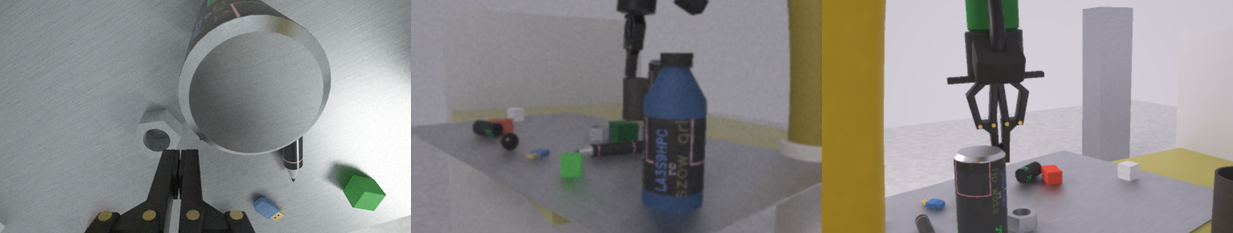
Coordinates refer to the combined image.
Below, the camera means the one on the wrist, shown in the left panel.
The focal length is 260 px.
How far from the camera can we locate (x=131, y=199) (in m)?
0.301

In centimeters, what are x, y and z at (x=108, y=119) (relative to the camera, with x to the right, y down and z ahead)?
(-9.2, 0.3, 24.9)

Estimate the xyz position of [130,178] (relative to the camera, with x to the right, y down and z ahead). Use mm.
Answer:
(-81, 67, 285)

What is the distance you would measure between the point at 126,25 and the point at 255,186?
0.677 feet

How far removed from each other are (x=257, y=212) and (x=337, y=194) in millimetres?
91

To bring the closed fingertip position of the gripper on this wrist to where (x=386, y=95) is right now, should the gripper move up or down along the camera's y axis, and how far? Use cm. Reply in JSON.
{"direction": "up", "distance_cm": 4.2}

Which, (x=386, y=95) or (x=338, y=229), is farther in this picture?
(x=338, y=229)

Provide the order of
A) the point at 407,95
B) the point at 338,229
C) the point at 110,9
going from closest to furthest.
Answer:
1. the point at 110,9
2. the point at 407,95
3. the point at 338,229

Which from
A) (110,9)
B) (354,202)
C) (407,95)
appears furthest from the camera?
(354,202)

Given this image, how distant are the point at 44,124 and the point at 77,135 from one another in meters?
0.033

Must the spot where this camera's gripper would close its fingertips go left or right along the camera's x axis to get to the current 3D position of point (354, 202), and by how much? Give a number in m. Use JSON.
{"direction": "right", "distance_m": 0.165}

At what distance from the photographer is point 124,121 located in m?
0.250

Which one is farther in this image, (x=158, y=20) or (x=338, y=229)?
(x=338, y=229)

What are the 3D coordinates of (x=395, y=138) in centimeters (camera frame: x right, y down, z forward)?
(18.5, 2.1, 25.4)

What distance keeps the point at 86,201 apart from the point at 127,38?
20.1 centimetres

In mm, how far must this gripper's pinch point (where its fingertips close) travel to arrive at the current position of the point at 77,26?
147

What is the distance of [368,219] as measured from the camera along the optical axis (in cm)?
31.1

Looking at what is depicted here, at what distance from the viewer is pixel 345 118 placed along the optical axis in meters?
0.245

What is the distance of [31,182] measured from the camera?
290mm

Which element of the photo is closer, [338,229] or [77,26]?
[77,26]

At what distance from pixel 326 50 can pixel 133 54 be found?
159 mm

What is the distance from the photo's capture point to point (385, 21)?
0.202 meters

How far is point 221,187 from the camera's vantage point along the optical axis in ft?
0.951

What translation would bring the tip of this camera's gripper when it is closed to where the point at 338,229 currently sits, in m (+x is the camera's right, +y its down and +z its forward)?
(0.175, 0.114, 0.183)

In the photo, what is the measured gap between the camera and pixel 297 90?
87 millimetres

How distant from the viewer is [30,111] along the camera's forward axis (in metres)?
0.247

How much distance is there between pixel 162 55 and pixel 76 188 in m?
0.187
